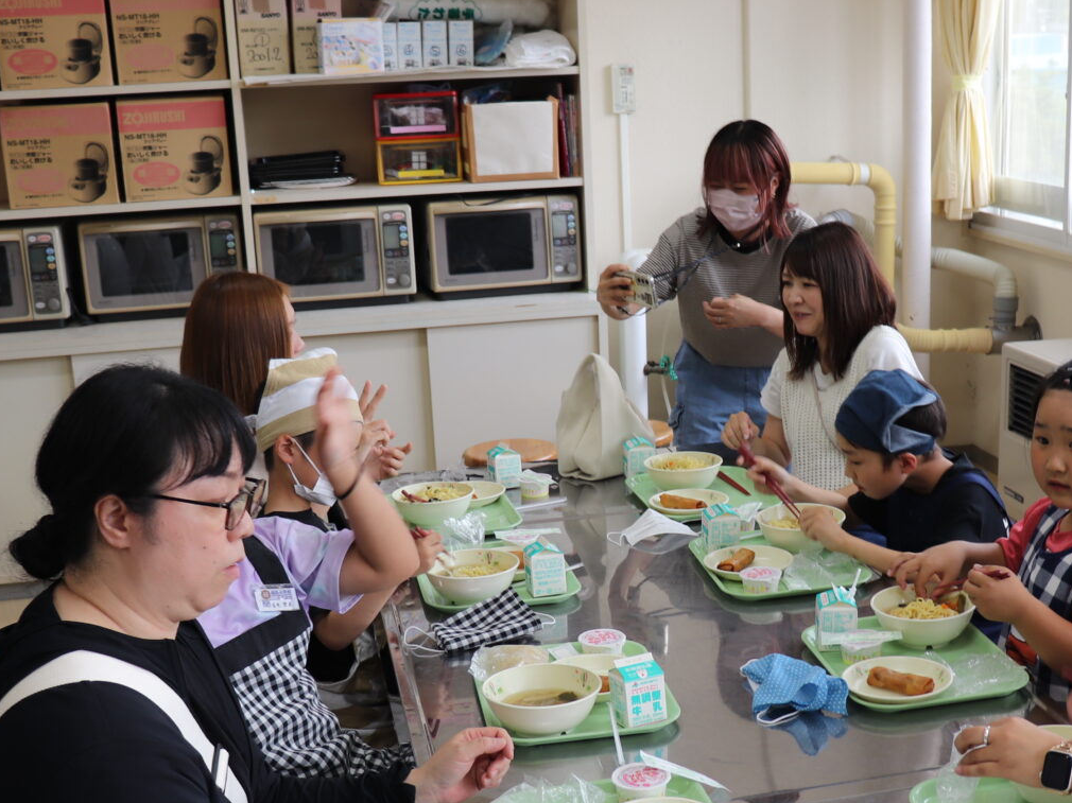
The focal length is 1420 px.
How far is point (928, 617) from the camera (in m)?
2.107
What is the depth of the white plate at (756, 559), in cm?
254.5
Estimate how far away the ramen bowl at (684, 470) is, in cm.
304.5
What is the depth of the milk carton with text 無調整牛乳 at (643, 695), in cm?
187.1
